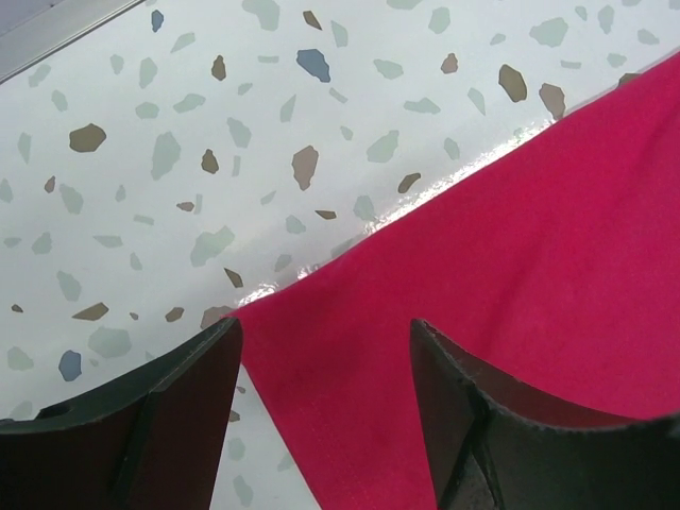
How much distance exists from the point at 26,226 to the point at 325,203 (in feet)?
0.509

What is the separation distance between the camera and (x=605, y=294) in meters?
0.211

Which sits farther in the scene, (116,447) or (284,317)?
(284,317)

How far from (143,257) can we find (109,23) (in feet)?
0.401

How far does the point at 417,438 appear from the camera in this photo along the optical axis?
0.686 feet

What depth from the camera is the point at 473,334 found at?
0.690 ft

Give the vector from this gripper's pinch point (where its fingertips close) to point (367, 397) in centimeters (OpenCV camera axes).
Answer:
(1.8, 4.6, 6.1)

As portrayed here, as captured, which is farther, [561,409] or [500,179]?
[500,179]

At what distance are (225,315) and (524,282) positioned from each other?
6.01 inches

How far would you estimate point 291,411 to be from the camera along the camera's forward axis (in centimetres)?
21.0

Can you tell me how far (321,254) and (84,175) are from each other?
0.423 feet

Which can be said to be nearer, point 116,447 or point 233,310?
point 116,447

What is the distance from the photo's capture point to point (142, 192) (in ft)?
0.695

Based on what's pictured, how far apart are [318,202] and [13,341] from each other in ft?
0.568

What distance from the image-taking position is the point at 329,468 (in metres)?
0.209

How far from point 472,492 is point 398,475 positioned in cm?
14.5

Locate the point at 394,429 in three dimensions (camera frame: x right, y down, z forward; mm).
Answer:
(24, 86, 208)

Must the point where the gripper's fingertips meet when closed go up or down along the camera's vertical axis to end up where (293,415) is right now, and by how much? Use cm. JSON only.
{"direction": "down", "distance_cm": 5.6}

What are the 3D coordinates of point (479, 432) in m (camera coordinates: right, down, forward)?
(0.024, 0.032, 0.076)

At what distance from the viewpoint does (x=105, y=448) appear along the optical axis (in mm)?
64

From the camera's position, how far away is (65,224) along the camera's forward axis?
21.1cm

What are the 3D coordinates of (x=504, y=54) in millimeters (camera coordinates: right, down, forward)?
(82, -106, 213)

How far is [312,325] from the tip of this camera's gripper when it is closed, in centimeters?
6.3

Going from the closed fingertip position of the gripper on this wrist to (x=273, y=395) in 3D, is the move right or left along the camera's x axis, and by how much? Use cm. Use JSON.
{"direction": "left", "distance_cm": 2.9}

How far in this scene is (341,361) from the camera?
0.688 ft
